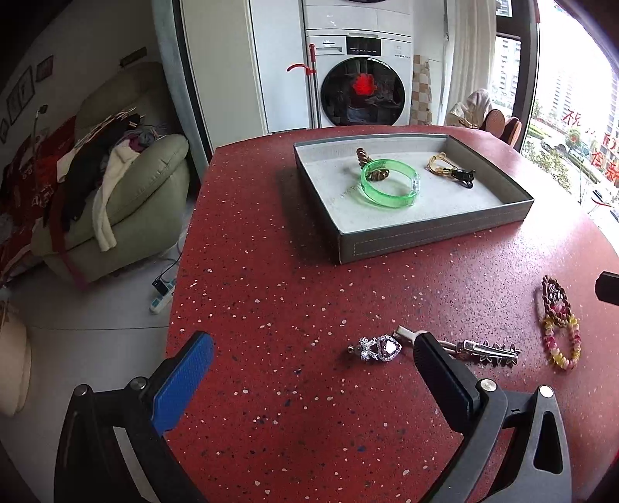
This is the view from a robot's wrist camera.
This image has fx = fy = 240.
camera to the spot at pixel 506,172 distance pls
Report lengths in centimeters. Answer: approximately 32.4 centimeters
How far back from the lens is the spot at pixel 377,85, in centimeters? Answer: approximately 100.8 centimeters
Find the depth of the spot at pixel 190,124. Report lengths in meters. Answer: approximately 0.835 meters
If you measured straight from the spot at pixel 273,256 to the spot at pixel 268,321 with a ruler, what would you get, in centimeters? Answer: approximately 6.8 centimeters
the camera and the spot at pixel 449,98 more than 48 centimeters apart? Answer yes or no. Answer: yes
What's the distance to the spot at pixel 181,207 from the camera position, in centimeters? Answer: approximately 83.4 centimeters
